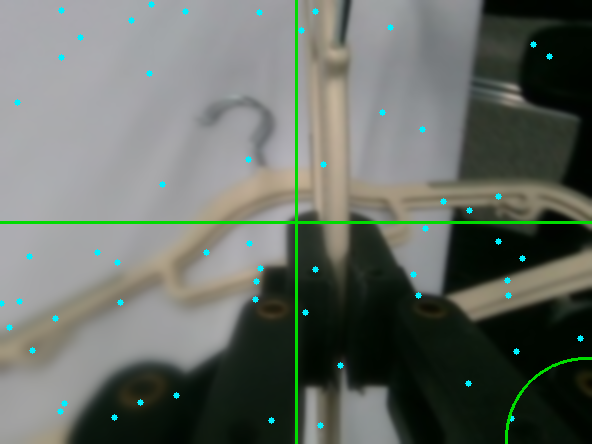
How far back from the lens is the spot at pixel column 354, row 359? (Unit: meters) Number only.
0.082
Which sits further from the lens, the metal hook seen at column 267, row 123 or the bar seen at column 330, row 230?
metal hook
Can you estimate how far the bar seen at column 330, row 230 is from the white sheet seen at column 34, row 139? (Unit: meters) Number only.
0.304
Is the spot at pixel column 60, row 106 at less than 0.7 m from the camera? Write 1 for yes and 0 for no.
1
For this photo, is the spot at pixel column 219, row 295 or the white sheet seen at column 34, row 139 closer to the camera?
spot at pixel column 219, row 295
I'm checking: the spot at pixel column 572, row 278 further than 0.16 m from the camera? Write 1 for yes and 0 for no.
1
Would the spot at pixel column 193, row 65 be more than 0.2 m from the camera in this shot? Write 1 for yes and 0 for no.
1
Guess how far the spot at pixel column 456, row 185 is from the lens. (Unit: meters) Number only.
0.272
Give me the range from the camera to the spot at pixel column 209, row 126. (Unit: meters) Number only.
0.304
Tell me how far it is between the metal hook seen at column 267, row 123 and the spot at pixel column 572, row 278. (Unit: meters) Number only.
0.225
